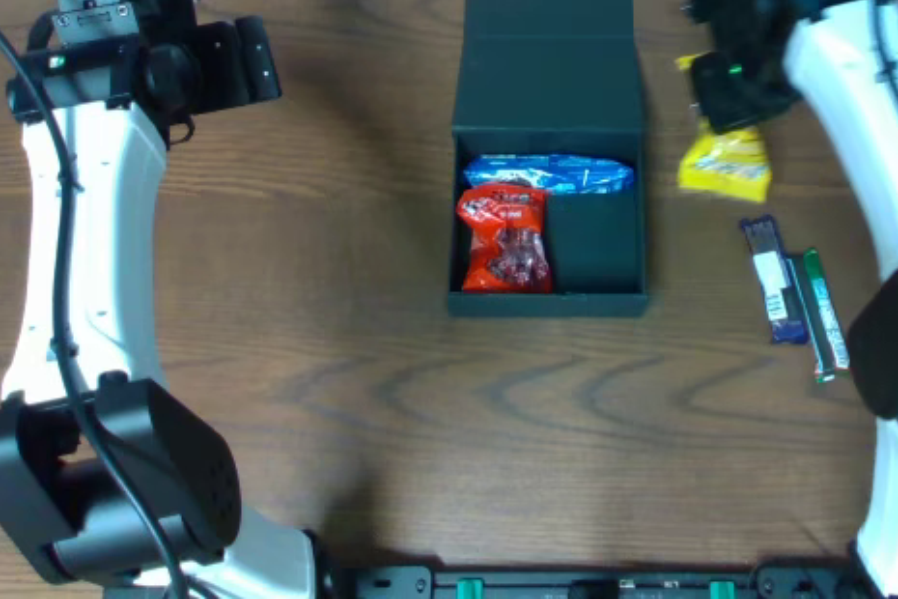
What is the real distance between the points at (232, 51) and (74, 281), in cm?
29.7
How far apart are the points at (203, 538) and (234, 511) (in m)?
0.036
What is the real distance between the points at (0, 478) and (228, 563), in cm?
15.7
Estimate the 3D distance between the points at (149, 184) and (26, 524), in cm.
19.5
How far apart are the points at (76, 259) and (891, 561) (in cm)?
57.3
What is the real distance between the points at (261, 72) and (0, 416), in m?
0.377
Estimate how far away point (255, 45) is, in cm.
71.3
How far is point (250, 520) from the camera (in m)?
0.587
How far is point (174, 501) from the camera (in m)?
0.438
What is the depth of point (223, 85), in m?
0.695
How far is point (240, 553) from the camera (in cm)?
55.3
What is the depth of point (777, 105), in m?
0.745
